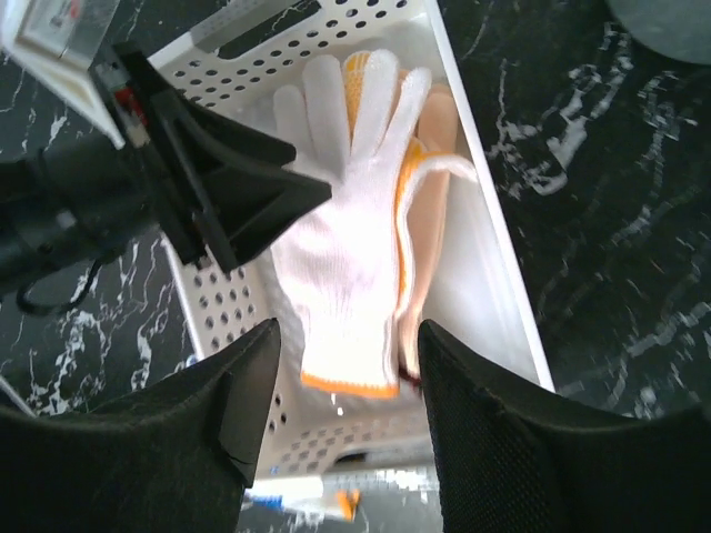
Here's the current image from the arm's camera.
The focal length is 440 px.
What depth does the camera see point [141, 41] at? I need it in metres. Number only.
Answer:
0.386
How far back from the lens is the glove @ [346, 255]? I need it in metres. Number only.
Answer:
0.298
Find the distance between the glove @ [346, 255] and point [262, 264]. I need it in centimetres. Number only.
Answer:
9.3
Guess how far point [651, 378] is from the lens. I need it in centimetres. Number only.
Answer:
26.9
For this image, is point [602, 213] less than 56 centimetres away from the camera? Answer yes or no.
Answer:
yes
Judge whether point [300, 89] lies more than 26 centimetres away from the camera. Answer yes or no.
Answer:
yes
